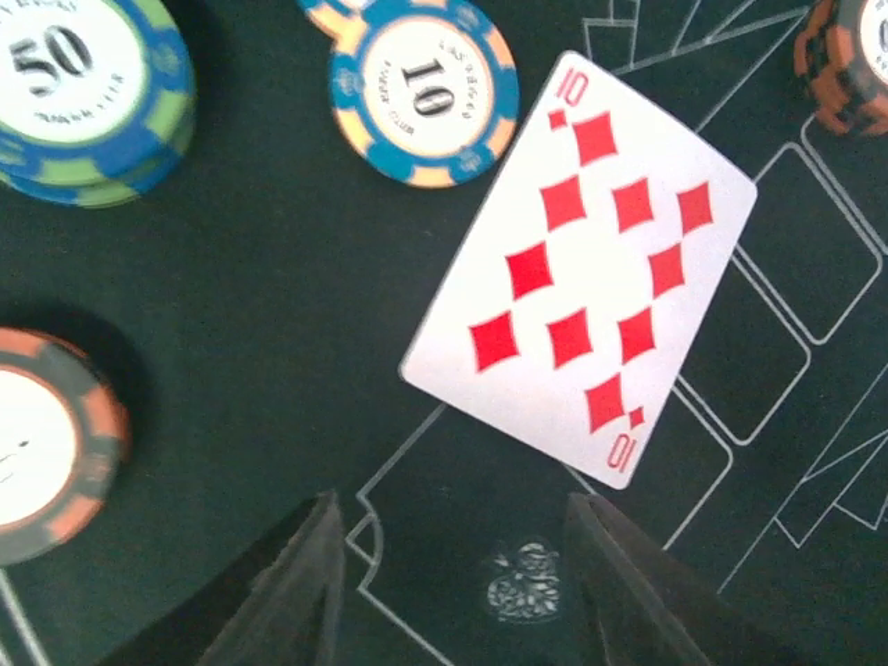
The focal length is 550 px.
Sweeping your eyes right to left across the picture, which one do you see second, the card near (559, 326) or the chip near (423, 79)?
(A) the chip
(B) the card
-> A
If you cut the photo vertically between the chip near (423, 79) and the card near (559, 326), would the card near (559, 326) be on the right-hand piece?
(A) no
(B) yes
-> B
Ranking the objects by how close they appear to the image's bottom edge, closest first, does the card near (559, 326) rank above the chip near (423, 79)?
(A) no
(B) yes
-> B
